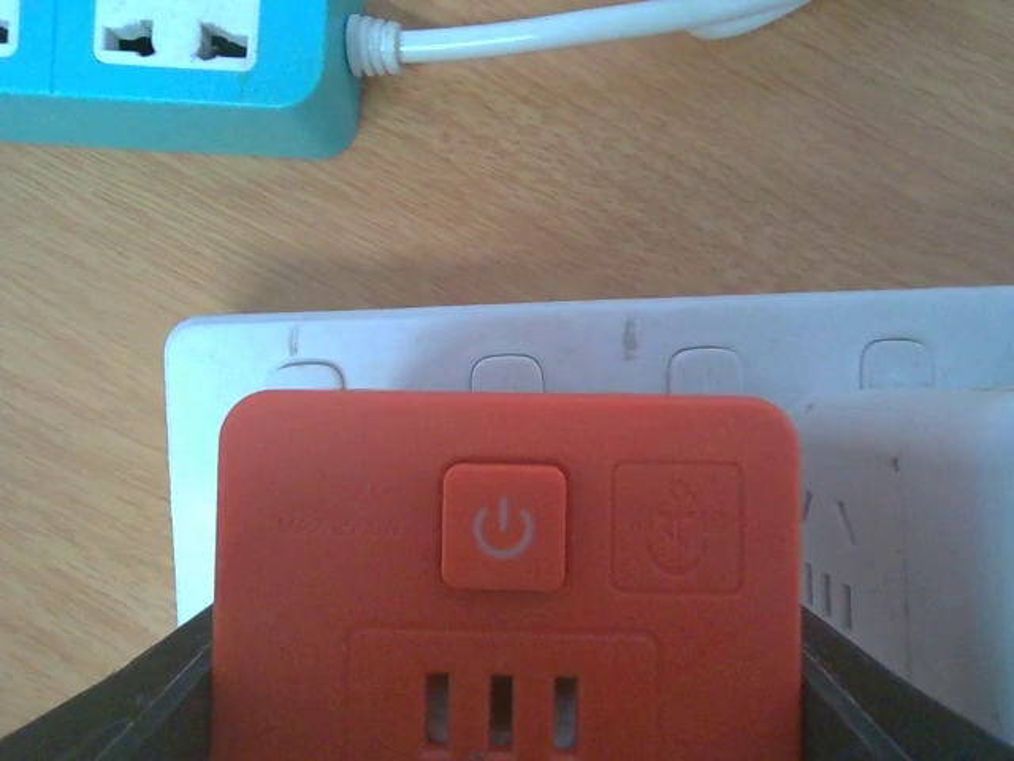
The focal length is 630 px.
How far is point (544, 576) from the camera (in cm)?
6.1
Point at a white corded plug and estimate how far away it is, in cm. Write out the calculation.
Pixel: (377, 43)
Endpoints: (348, 46), (766, 24)
Size in pixels = √((766 - 348)² + (46 - 24)²) = 419 px
True size ≈ 10.5 cm
Depth = focal length · true size / size in pixels = 630 · 10.5 / 419 = 15.8 cm
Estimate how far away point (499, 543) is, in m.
0.061
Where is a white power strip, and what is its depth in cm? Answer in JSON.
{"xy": [884, 376], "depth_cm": 12.4}
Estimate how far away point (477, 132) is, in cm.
16.0
